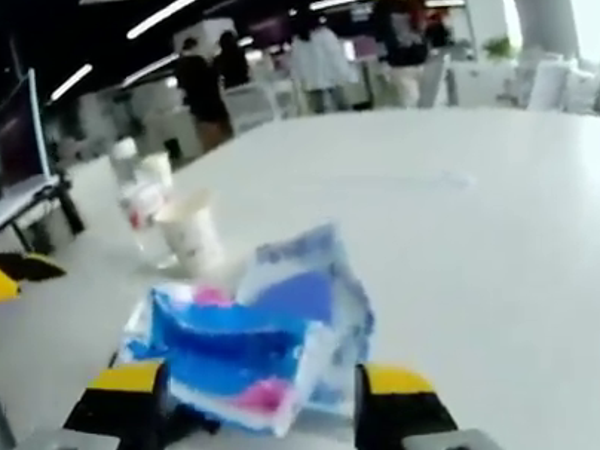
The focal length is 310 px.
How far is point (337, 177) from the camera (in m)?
0.539
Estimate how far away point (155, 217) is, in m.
0.373
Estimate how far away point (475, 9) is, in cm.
313.8
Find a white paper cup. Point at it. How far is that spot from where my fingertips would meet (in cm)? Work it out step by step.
Where the fingertips would meet: pixel (283, 355), depth ≈ 12.8 cm
White paper cup: pixel (187, 227), depth ≈ 34.5 cm
Ahead = object depth − fingertip depth = 34.5 − 12.8 = 21.7 cm
Right of the fingertips ≈ -8.8 cm
Down from the fingertips ≈ -5.4 cm
Distance = √(ahead² + right² + down²) = √(21.7² + (-8.8)² + (-5.4)²) = 24.0 cm
